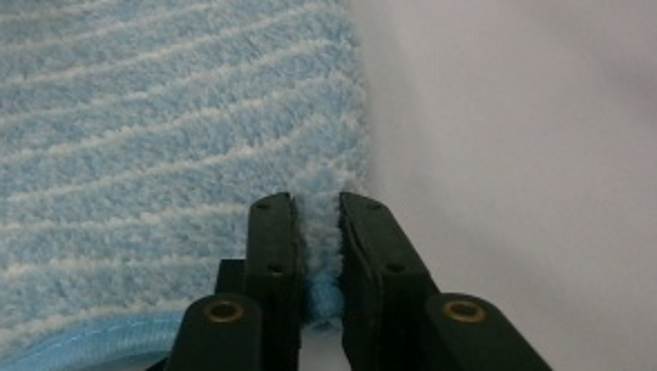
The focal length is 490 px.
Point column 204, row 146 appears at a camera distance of 4.9 in.
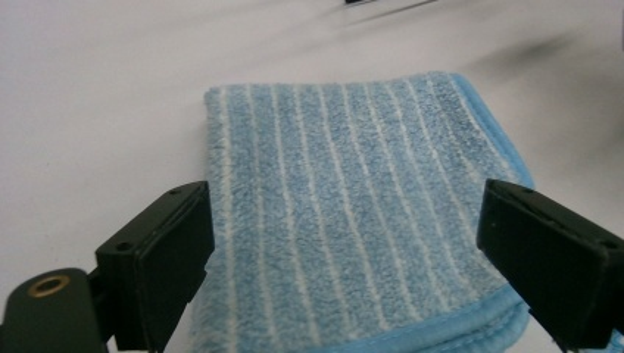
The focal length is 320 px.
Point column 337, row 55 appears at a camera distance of 9.2 in.
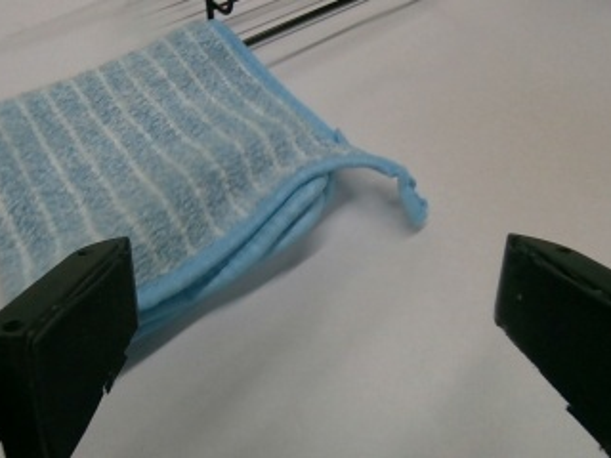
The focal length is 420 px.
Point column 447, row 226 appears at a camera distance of 8.1 in.
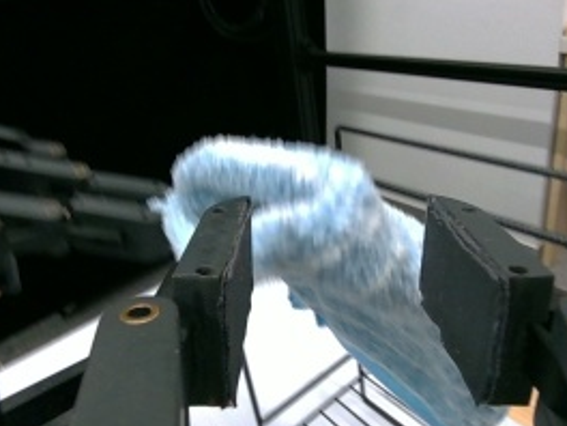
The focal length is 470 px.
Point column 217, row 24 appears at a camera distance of 56.5 in.
